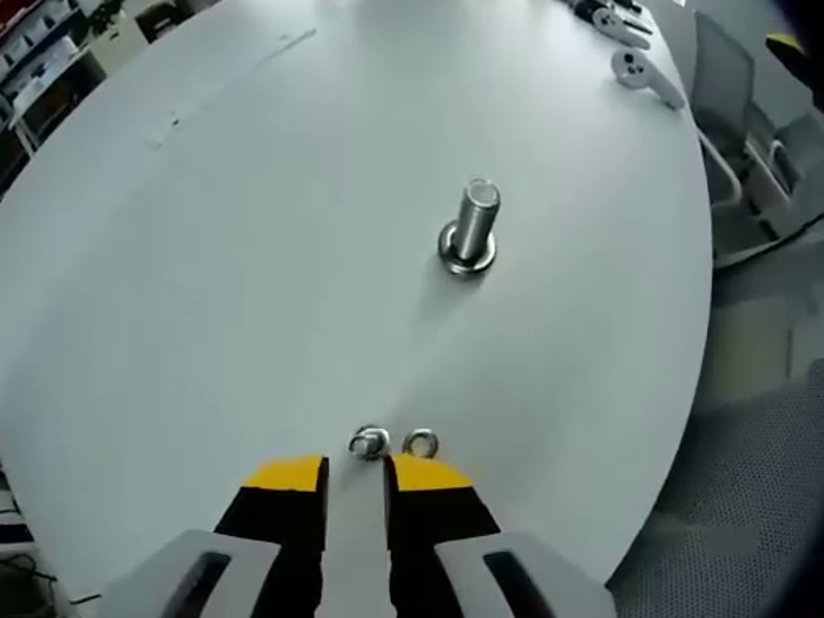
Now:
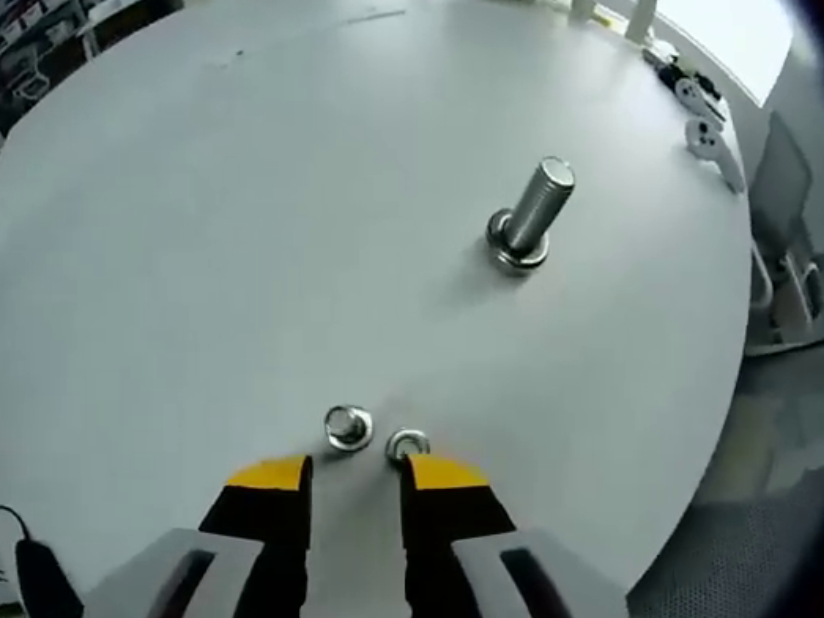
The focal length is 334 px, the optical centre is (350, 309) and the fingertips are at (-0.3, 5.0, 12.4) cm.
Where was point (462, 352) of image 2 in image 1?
[442, 357]
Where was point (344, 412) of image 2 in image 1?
[361, 433]
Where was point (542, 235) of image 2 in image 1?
[487, 240]
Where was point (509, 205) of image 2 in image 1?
[453, 218]
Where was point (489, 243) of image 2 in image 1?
[442, 258]
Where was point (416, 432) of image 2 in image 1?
[425, 430]
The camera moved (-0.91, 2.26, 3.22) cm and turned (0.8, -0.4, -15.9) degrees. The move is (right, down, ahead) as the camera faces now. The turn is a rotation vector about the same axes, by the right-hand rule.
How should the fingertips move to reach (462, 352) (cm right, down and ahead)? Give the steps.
Match in image 1: (442, 357)
Lens distortion: small
Corrected for the turn = (442, 357) rotated by (-0.8, 0.4, 15.9) degrees = (427, 386)
Disparity in x = 427 − 462 = -35 px
Pixels from centre = 427 − 350 = 77 px
Depth = (focal length × move right − pixels from centre × move ahead) ÷ disparity = (334 × (-0.91) − 77 × 3.22) ÷ (-35) = (-303.94 − 247.94) ÷ (-35) = -551.88 ÷ (-35) = 15.8 cm
Right of the camera ≈ 5.5 cm
Down from the camera ≈ 2.1 cm
Offset = (right, down, depth) − fingertips = (5.5, 2.1, 15.8) − (-0.3, 5.0, 12.4) = (5.8, -2.9, 3.4) cm
Would the fingertips close on that exact spot? no
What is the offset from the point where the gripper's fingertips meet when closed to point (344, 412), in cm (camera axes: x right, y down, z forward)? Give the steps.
Match in image 1: (361, 433)
Lens distortion: too large to triangulate
Depth by eye ≈ 13.5 cm
Right of the camera = (x − centre x) × depth ÷ focal length = (344 − 350) × 13.5 ÷ 334 = -0.2 cm
Down from the camera = (y − centre y) × depth ÷ focal length = (412 − 309) × 13.5 ÷ 334 = 4.2 cm
Offset = (right, down, depth) − fingertips = (-0.2, 4.2, 13.5) − (-0.3, 5.0, 12.4) = (0.1, -0.8, 1.1) cm
Would the fingertips close on that exact spot? maybe
